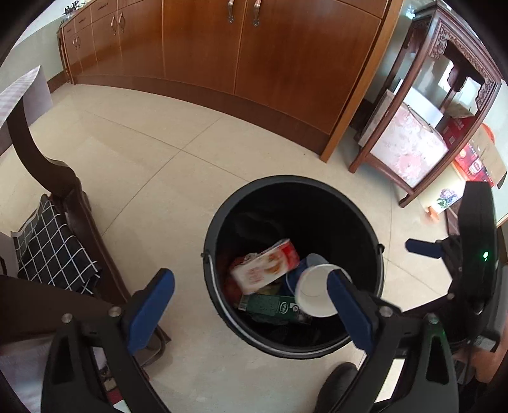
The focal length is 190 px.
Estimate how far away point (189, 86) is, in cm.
67.3
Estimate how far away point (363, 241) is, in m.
0.26
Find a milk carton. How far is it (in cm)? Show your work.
Position in the image: (265, 270)
Edge pixels: (237, 283), (295, 249)
Size in the image = √((295 − 237)² + (283 − 249)²) = 67 px
Actual size ≈ 11.9 cm
Distance = focal length × actual size ÷ size in the image = 190 × 11.9 ÷ 67 = 33.7 cm
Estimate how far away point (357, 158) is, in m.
0.61
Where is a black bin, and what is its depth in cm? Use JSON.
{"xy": [365, 229], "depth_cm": 25.3}
